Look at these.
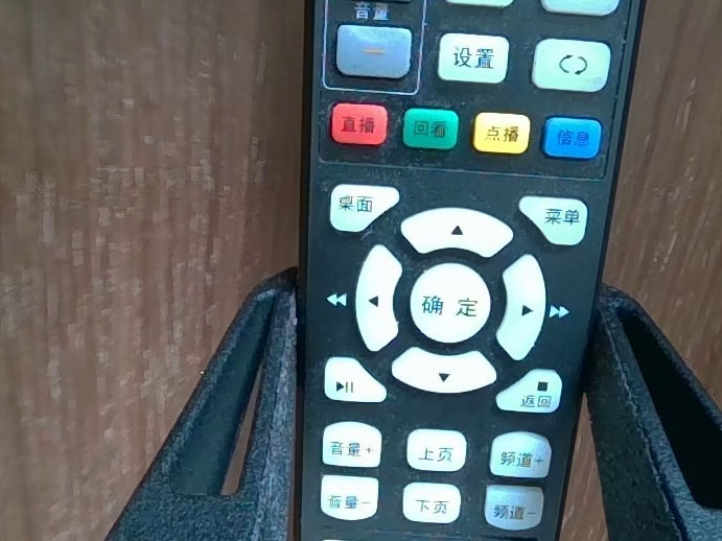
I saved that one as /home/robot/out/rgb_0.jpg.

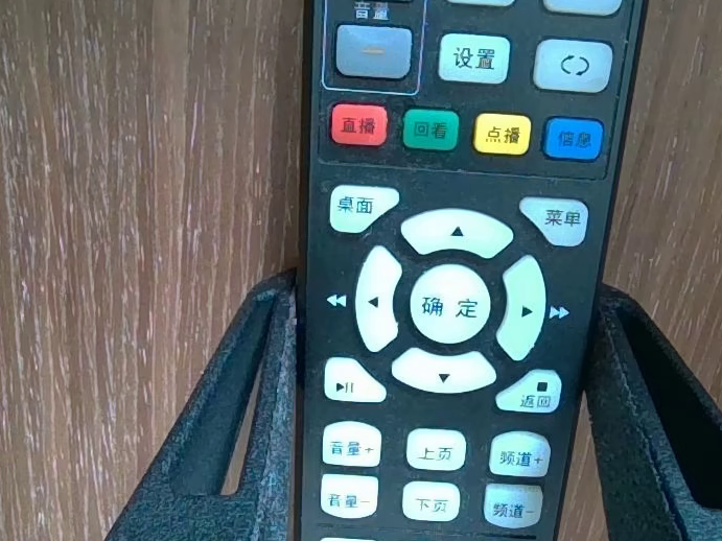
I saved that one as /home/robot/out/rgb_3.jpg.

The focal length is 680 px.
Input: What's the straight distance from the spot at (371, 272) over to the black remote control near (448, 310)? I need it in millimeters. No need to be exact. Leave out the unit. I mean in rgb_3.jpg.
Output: 13
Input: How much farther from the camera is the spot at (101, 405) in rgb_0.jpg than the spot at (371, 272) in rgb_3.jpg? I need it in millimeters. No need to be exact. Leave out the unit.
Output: 49
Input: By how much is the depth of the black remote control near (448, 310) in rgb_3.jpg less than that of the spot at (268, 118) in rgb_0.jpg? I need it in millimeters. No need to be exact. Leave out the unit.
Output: 32
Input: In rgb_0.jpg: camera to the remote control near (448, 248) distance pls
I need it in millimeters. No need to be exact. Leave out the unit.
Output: 103
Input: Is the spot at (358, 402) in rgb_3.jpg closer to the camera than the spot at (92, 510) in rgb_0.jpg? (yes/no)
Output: Yes
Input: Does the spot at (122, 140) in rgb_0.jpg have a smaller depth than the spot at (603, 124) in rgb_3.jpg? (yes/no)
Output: No
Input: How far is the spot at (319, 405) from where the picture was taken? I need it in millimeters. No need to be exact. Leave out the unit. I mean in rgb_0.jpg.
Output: 111
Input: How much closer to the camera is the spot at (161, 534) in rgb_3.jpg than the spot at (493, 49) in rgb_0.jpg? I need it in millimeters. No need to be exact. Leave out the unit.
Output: 29
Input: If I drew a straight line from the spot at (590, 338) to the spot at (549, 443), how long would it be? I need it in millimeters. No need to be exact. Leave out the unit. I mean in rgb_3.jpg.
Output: 19
